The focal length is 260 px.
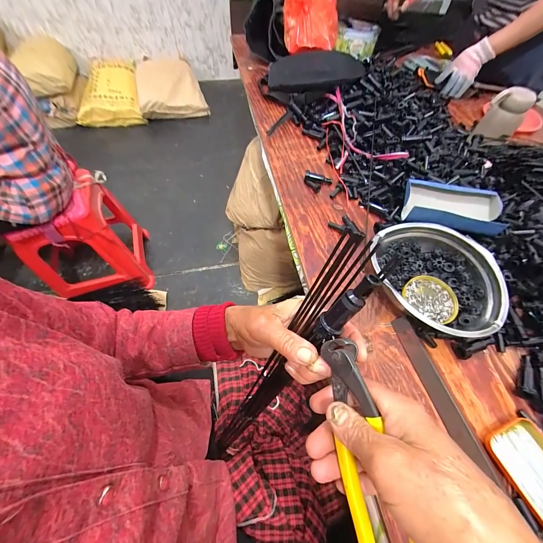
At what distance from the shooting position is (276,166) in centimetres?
65.6

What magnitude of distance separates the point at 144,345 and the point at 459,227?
0.558 meters

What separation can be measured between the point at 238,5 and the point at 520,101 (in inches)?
41.11

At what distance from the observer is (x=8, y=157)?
2.309 feet

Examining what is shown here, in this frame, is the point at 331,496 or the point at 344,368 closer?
the point at 344,368

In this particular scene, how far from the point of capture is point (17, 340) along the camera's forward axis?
18.2cm

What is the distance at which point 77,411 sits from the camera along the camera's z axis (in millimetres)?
178

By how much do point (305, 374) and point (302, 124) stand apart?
2.409 ft

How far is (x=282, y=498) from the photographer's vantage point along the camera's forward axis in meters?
0.435

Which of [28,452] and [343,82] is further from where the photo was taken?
[343,82]

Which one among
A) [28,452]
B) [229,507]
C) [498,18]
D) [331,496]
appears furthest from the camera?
[498,18]

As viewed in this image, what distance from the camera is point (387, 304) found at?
458mm

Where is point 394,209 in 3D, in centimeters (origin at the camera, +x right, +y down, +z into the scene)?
(26.6, -13.4, 55.3)

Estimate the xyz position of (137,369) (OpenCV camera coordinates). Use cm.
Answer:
(-17.5, 12.8, 33.3)

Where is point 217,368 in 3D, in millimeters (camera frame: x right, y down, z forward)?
(-115, 207, 542)

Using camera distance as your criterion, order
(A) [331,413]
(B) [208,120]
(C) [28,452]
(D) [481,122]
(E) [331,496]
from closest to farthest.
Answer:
(C) [28,452], (A) [331,413], (E) [331,496], (D) [481,122], (B) [208,120]

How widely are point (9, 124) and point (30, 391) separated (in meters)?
0.866

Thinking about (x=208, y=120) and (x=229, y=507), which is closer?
(x=229, y=507)

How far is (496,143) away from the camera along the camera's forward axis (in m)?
0.662

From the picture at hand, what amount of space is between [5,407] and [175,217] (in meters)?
1.694

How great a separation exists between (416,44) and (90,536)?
185.3 cm

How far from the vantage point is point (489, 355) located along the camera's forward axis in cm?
41.4

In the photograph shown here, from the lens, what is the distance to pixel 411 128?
2.214ft
